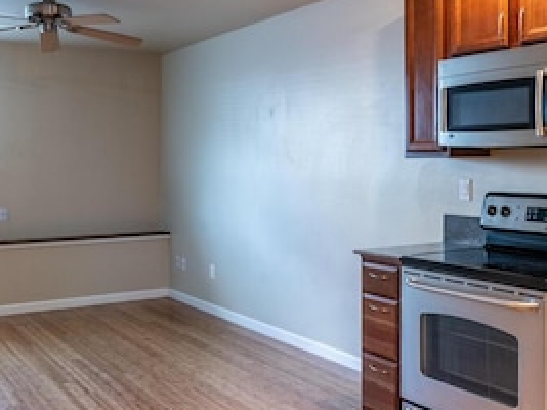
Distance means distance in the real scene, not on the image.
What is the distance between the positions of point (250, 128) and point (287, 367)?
1990 millimetres

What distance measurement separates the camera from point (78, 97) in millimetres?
6463

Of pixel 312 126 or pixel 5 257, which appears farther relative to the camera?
pixel 5 257

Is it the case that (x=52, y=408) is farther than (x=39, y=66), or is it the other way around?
(x=39, y=66)

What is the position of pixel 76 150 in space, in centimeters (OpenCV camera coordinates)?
(-195, -54, 650)

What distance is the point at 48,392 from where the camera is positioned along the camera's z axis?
4006 millimetres

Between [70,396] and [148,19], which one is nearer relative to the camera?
[70,396]

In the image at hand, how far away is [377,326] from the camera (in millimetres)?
3442

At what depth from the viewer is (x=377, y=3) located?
4.14m

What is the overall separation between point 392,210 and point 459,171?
561mm

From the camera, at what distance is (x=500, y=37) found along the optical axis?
3.09 m

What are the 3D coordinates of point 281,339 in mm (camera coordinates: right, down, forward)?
(58, 1022, 5129)

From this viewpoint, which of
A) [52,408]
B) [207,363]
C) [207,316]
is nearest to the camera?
[52,408]

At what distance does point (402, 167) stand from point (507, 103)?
1062 mm

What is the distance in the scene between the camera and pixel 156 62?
270 inches

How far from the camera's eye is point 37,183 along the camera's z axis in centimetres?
632

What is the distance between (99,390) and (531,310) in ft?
8.55

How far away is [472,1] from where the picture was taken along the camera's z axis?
10.5ft

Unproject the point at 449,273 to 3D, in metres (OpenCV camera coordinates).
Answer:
(0.77, 0.30, 2.96)

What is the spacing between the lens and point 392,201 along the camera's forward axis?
13.6 feet

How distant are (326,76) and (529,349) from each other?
2.51 meters

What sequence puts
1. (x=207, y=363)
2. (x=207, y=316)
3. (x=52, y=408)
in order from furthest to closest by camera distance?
(x=207, y=316) > (x=207, y=363) > (x=52, y=408)

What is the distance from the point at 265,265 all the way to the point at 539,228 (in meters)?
2.55
